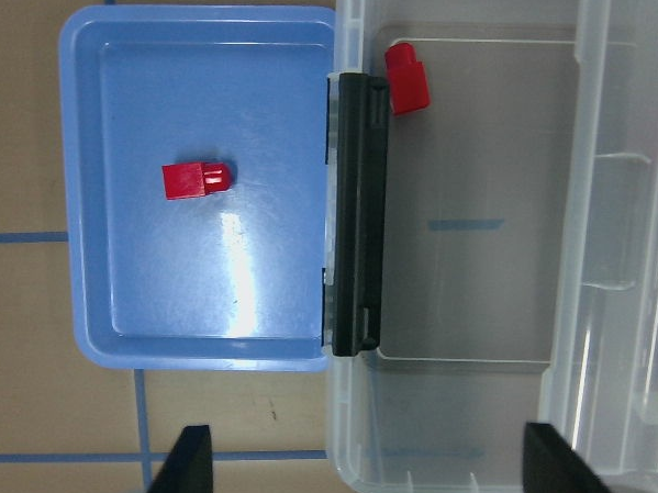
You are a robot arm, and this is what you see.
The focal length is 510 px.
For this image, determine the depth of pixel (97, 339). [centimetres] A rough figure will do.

50 cm.

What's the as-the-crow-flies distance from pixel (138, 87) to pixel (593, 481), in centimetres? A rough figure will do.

48 cm.

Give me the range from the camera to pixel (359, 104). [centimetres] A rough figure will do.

31 cm.

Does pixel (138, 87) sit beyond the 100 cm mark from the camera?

No.

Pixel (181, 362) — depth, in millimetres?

500 mm.

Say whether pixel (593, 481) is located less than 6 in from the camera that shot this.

Yes.

